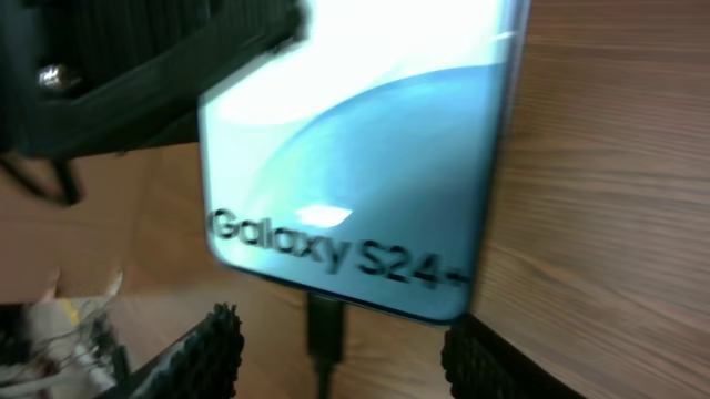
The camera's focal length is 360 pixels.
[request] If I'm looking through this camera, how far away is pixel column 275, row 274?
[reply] ~0.10 m.
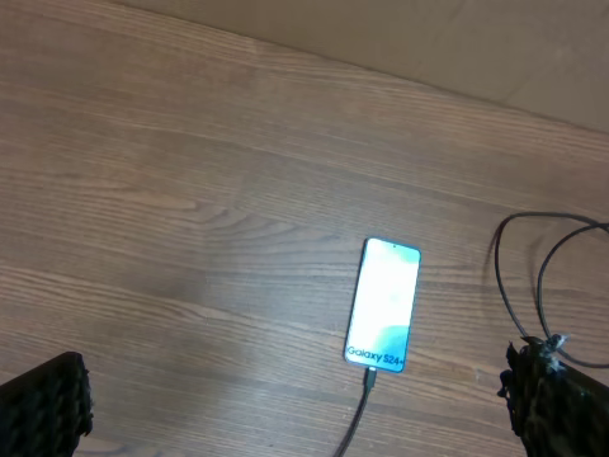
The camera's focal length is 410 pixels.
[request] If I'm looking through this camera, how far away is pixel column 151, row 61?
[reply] ~0.55 m.
